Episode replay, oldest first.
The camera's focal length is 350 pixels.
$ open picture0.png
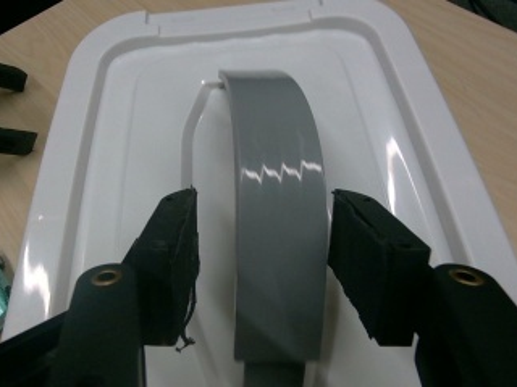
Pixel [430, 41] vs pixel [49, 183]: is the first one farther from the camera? Yes
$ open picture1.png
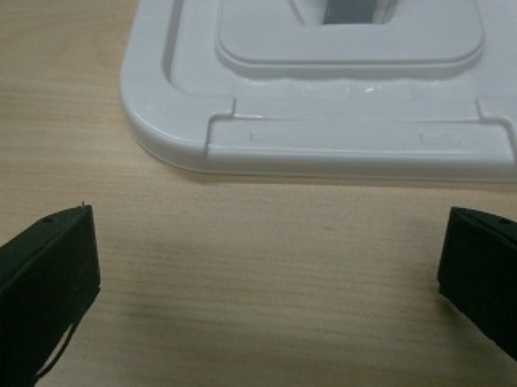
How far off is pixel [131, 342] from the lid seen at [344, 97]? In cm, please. 10.6 cm
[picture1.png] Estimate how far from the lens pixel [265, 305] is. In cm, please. 10.0 cm
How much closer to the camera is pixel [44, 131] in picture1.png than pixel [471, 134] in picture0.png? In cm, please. 17.5 cm
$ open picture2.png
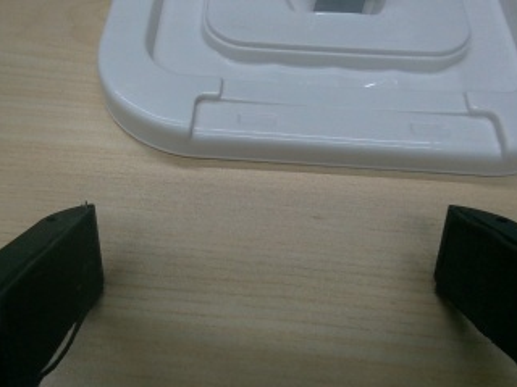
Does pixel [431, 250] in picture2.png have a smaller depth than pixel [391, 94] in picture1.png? Yes
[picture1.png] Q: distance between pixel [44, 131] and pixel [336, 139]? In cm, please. 11.1 cm
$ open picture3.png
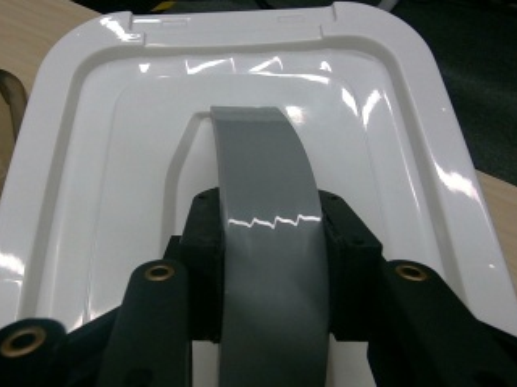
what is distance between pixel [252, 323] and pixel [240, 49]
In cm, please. 13.5 cm
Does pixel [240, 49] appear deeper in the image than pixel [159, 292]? Yes
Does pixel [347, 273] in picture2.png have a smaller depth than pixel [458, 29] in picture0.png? Yes
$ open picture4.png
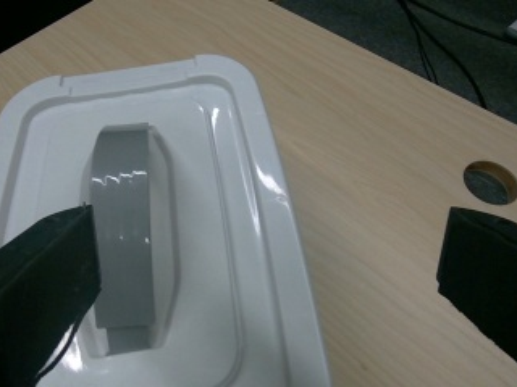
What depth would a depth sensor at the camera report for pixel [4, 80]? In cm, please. 41.3 cm
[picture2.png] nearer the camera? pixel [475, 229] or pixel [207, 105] Pixel [475, 229]
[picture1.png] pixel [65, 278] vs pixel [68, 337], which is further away Pixel [68, 337]
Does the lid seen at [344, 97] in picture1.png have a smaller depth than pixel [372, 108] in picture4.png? Yes
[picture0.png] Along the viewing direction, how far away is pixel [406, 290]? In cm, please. 7.6 cm
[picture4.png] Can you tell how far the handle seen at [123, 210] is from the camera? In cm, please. 15.2 cm
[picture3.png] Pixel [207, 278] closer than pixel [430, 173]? Yes
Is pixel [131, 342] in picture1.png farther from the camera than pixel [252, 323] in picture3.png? Yes
